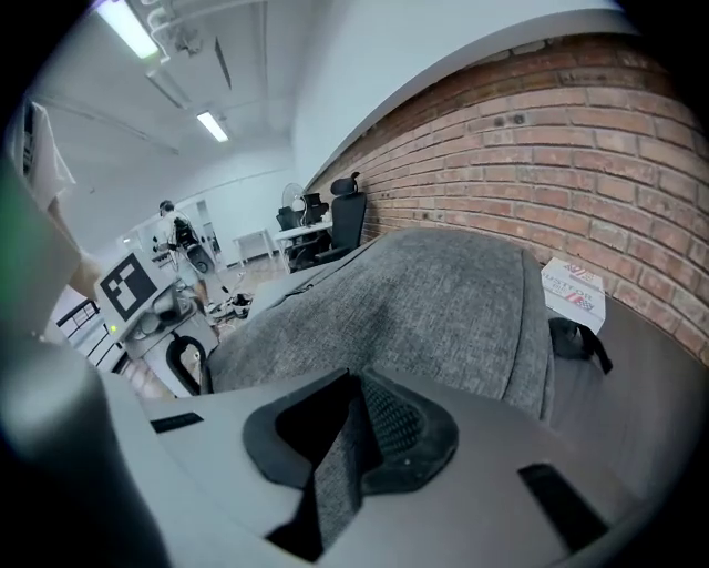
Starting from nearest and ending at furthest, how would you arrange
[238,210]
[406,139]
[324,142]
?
[406,139]
[324,142]
[238,210]

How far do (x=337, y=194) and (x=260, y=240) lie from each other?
3299mm

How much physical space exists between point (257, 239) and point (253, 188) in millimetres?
1238

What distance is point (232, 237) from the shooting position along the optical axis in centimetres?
349.4

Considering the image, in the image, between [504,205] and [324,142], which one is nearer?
[504,205]

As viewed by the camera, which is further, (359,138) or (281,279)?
(359,138)

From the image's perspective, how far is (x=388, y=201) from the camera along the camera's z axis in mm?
1030

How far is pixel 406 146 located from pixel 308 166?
2091 mm

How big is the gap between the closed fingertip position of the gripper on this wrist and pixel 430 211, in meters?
0.846

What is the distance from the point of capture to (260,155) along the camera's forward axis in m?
3.027

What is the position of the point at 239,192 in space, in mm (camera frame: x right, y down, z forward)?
(-2755, -2213, 3191)

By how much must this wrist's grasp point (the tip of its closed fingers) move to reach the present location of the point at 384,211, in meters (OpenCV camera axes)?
(0.204, -0.575, 0.998)

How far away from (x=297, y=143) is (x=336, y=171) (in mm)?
1803

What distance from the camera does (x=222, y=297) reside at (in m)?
2.228

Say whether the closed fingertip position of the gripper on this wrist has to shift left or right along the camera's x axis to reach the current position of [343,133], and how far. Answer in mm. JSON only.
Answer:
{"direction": "left", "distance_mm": 84}

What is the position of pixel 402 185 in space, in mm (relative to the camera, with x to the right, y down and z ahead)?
(261, -571, 855)

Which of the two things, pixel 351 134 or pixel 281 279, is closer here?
pixel 281 279

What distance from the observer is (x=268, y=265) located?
3270 mm

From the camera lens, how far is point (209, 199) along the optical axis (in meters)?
2.952

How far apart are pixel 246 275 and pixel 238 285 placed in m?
0.455

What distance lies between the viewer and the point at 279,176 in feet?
11.080

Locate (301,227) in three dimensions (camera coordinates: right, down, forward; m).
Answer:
(-0.645, -0.687, 1.867)

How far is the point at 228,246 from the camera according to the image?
352.9 centimetres

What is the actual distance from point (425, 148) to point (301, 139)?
2539mm

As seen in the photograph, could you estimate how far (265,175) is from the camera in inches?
128.13

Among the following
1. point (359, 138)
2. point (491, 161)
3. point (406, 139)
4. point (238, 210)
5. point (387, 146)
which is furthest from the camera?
point (238, 210)
